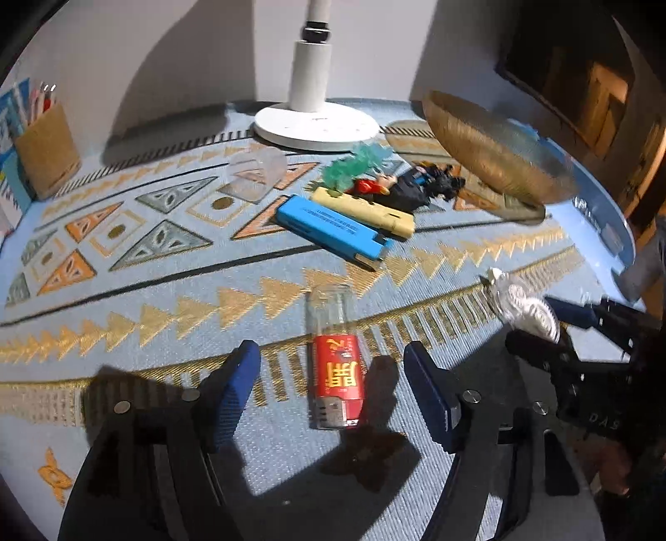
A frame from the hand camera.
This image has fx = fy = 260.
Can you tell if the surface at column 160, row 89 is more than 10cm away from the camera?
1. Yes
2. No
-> 1.
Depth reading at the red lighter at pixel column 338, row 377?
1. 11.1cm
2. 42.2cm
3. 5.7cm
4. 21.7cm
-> 1.
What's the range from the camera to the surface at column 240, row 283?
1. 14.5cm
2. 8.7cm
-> 1.
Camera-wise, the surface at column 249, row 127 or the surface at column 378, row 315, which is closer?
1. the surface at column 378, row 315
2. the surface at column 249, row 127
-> 1.
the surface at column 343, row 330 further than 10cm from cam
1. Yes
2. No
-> 1.
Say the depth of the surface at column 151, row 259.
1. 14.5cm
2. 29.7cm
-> 1.
